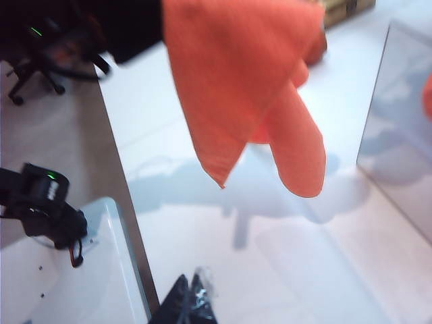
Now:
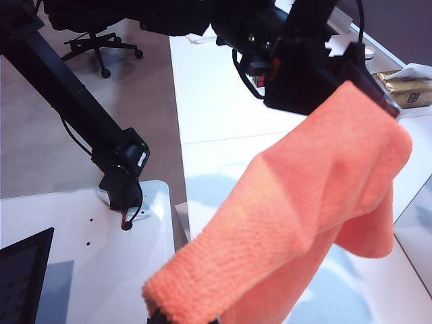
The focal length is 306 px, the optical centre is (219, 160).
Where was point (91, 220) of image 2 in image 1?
[40, 268]
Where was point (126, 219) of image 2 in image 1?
[75, 255]
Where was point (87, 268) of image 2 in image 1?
[46, 323]
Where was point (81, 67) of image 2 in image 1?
[35, 93]
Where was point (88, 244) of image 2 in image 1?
[42, 295]
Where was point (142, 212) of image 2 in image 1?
[91, 240]
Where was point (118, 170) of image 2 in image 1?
[31, 214]
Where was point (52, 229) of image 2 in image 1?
out of view
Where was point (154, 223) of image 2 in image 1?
[106, 249]
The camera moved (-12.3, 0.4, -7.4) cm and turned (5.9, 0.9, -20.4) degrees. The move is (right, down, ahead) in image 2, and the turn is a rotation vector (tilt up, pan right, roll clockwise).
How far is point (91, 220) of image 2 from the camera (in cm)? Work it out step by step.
Match in image 1: (40, 268)
Lens distortion: small
Without the rotation = (40, 268) rotated by (-5.9, -0.9, 20.4) degrees = (-6, 231)
Disparity in x = -6 - 91 = -97 px
Pixels from centre = -6 - 219 = -225 px
Depth = (focal length * move right - pixels from centre * move ahead) / disparity = (306 * (-12.3) - (-225) * (-7.4)) / (-97) = (-3763.8 - 1665) / (-97) = -5428.8 / (-97) = 56.0 cm
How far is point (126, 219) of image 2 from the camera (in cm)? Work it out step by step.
Match in image 1: (75, 255)
Lens distortion: small
Without the rotation = (75, 255) rotated by (-5.9, -0.9, 20.4) degrees = (34, 231)
Disparity in x = 34 - 126 = -92 px
Pixels from centre = 34 - 219 = -185 px
Depth = (focal length * move right - pixels from centre * move ahead) / disparity = (306 * (-12.3) - (-185) * (-7.4)) / (-92) = (-3763.8 - 1369) / (-92) = -5132.8 / (-92) = 55.8 cm
